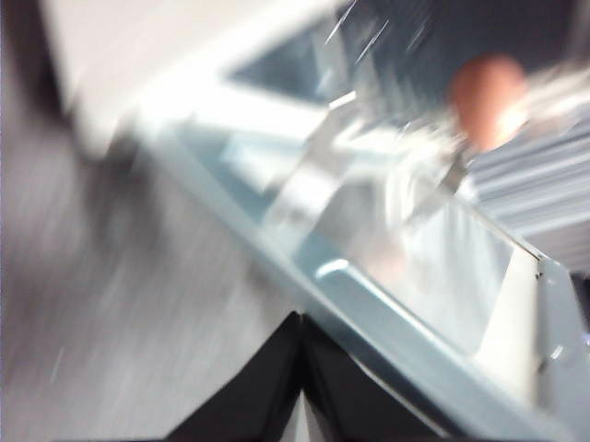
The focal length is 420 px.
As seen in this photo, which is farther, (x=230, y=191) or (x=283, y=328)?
(x=230, y=191)

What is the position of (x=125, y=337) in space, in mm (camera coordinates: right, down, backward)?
(-67, 44, -159)

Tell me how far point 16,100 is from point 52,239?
0.050 meters

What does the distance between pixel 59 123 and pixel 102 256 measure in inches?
2.05

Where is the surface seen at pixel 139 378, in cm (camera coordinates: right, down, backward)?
(-6.2, 6.0, -16.0)

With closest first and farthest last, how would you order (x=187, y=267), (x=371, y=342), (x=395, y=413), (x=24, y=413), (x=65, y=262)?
(x=395, y=413)
(x=371, y=342)
(x=24, y=413)
(x=65, y=262)
(x=187, y=267)

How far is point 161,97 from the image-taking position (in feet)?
0.401

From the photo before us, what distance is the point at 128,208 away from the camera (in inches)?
6.86

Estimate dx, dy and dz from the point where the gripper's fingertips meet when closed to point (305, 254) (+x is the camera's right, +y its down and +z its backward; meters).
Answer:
(0.000, -0.020, -0.003)

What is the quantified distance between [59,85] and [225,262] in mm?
106

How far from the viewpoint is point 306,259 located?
0.124m

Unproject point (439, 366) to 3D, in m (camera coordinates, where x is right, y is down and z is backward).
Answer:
(0.034, 0.036, -0.105)

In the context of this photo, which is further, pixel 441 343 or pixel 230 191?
pixel 230 191

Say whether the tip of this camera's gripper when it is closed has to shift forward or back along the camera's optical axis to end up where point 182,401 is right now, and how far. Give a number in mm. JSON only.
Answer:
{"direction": "forward", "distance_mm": 49}

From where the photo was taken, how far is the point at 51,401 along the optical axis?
0.132 metres

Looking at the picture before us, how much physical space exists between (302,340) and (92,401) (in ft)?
0.288

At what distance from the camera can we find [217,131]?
0.571 feet

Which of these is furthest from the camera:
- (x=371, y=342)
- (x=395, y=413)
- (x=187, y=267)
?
(x=187, y=267)

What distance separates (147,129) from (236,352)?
0.117m

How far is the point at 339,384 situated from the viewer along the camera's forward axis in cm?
7.9

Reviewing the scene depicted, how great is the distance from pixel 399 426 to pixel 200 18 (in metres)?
0.099

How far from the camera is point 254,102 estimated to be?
205 millimetres

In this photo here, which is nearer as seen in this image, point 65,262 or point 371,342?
point 371,342

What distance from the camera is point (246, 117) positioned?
19.5 cm

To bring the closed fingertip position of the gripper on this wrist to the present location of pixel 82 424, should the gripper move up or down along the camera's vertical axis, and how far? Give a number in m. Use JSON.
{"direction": "down", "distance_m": 0.038}

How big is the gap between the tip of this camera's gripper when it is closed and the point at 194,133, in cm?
8.0

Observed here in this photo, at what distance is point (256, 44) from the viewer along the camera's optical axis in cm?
11.1
